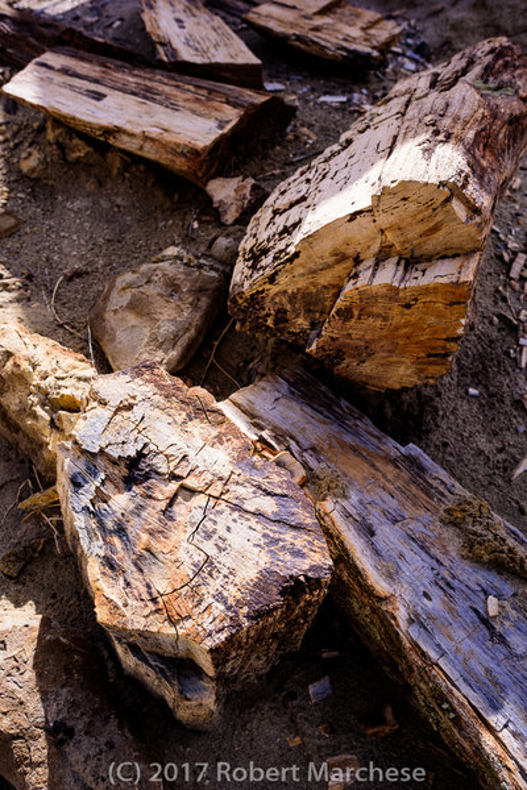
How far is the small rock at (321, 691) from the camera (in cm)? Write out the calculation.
Edges: (309, 696), (331, 684)
True span ≈ 8.9 cm
Span in pixels = √((331 - 309)² + (696 - 684)²) = 25 px
Focal length ≈ 570 px
Depth = focal length · true span / span in pixels = 570 · 8.9 / 25 = 202.9 cm
